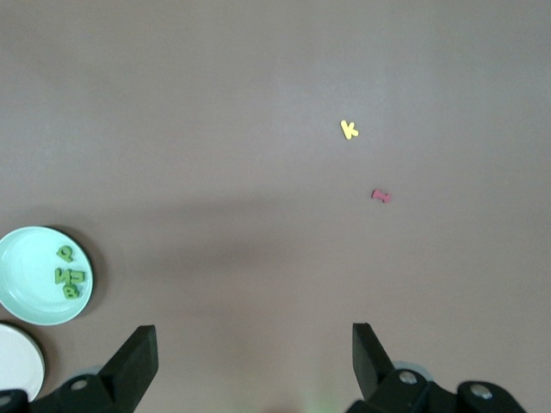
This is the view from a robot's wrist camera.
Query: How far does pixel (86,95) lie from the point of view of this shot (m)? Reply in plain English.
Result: In camera coordinates, pixel (86,95) has a depth of 0.603 meters.
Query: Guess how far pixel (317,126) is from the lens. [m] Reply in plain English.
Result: Pixel (317,126) sits 0.602 meters from the camera.
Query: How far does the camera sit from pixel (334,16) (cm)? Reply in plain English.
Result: The distance from the camera to pixel (334,16) is 57.0 centimeters.
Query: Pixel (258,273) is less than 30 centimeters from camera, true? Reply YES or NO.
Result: NO
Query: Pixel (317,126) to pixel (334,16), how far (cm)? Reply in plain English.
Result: The straight-line distance between pixel (317,126) and pixel (334,16) is 18.6 centimeters.
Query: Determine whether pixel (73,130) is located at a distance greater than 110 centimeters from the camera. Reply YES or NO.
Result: NO
